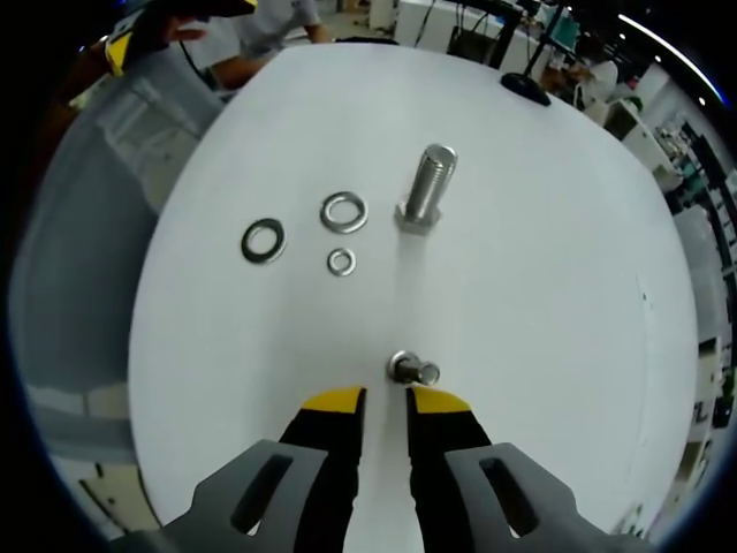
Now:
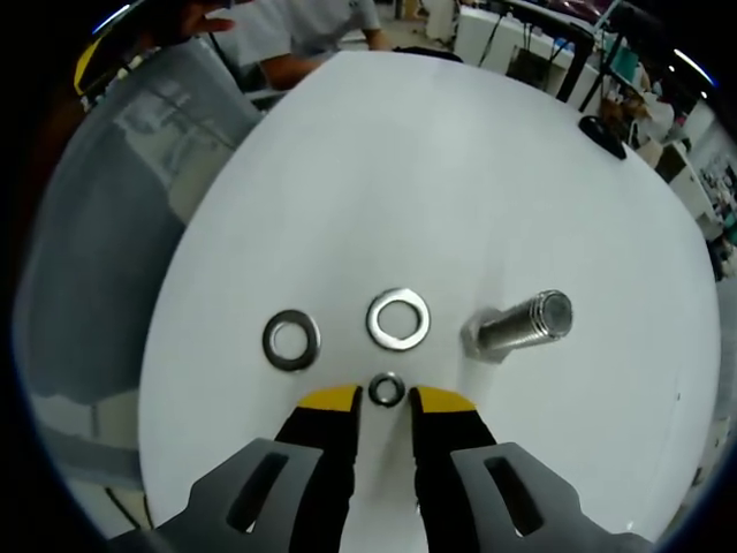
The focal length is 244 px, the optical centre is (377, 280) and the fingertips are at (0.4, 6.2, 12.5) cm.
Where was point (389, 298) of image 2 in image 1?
[337, 199]
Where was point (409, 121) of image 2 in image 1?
[347, 94]
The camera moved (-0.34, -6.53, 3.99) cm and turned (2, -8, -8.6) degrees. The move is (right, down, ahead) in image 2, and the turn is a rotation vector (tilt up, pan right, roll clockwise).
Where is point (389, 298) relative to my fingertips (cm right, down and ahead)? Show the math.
Match in image 1: (337, 199)
Lens distortion: small
Without the rotation = (337, 199) rotated by (-2, 8, 8.6) degrees = (383, 207)
Parallax in y = 207 - 298 = -91 px
Pixels from centre = 207 - 280 = -73 px
Depth = (focal length · move down - pixels from centre · move ahead) / parallax = (244 · (-6.53) - (-73) · 3.99) / (-91) = (-1593.32 - (-291.27)) / (-91) = -1302.05 / (-91) = 14.3 cm
Right of the camera = (x - centre x) · depth / focal length = (389 - 377) · 14.3 / 244 = 0.7 cm
Down from the camera = (y - centre y) · depth / focal length = (298 - 280) · 14.3 / 244 = 1.1 cm
From the fingertips = (right, down, depth) - fingertips = (0.7, 1.1, 14.3) - (0.4, 6.2, 12.5) = (0.3, -5.1, 1.8) cm
If I closed now, would that point be between the fingertips? no
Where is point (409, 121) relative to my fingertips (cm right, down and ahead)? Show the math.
Match in image 1: (347, 94)
Lens distortion: too large to triangulate
Estimated depth ≈ 19.2 cm
Right of the camera ≈ 3.0 cm
Down from the camera ≈ -14.9 cm
From the fingertips = (right, down, depth) - fingertips = (3.0, -14.9, 19.2) - (0.4, 6.2, 12.5) = (2.6, -21.1, 6.7) cm
If I closed now, would that point be between the fingertips? no
